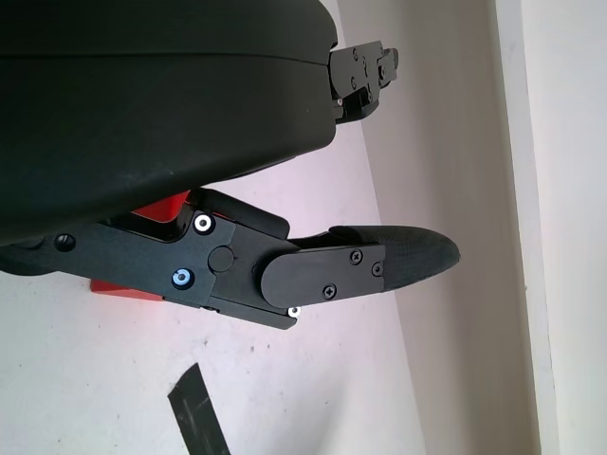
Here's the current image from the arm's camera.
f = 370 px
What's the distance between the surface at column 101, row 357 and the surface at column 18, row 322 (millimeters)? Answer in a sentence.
A string stretched from the surface at column 101, row 357 to the surface at column 18, row 322 would measure 43 mm.

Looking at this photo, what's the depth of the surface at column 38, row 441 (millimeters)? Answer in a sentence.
The distance between the camera and the surface at column 38, row 441 comes out to 148 mm.

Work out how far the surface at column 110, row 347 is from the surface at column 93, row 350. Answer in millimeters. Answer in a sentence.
The 3D distance between the surface at column 110, row 347 and the surface at column 93, row 350 comes to 9 mm.

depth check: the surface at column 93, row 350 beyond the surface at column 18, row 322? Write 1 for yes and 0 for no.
1

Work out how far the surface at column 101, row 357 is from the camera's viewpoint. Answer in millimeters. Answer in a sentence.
The depth of the surface at column 101, row 357 is 175 mm.

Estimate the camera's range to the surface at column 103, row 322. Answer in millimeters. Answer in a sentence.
In camera coordinates, the surface at column 103, row 322 has a depth of 178 mm.

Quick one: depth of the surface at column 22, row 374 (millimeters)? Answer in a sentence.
The surface at column 22, row 374 lies at roughly 144 mm from the camera.

